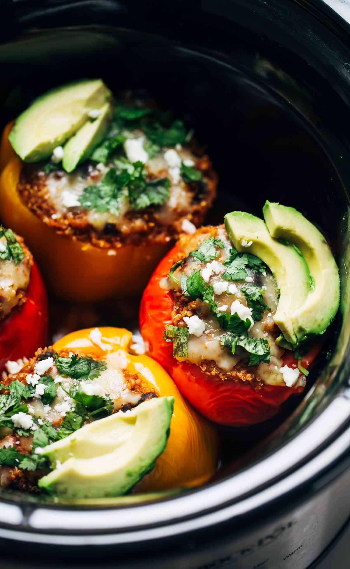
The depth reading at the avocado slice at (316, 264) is 14.6 inches.
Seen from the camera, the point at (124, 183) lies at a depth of 16.2 inches.
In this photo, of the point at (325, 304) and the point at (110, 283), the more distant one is the point at (110, 283).
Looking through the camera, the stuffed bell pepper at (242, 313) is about 14.2 inches away.
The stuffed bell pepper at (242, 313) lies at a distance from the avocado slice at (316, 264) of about 1.5 inches.
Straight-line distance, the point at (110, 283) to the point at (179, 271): 2.4 inches.
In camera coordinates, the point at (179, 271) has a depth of 15.3 inches.
